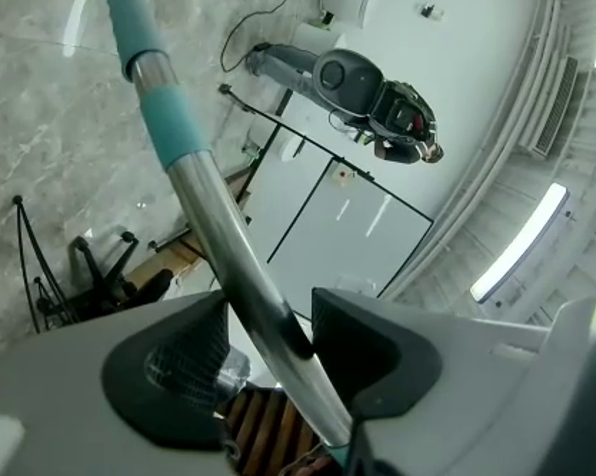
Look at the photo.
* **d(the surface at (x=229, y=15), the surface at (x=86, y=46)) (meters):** 0.74
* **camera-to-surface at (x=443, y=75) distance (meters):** 1.92
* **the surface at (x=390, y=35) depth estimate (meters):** 1.78
